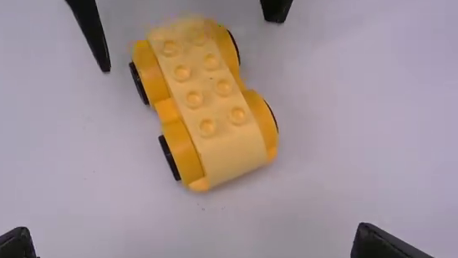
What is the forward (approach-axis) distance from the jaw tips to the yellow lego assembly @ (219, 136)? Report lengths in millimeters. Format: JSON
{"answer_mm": 68}

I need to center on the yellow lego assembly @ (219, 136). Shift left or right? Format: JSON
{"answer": "right"}

